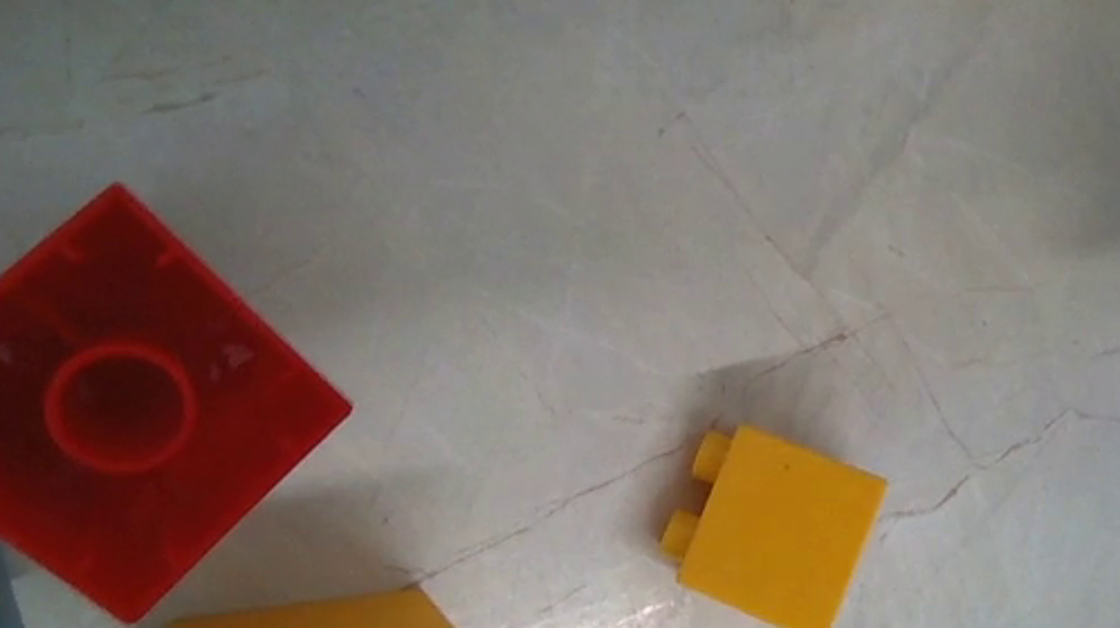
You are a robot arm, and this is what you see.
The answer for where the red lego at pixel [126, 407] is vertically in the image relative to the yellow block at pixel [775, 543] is up.
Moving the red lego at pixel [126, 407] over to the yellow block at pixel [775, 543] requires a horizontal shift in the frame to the right.
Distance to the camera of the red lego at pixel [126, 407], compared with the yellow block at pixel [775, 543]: closer.
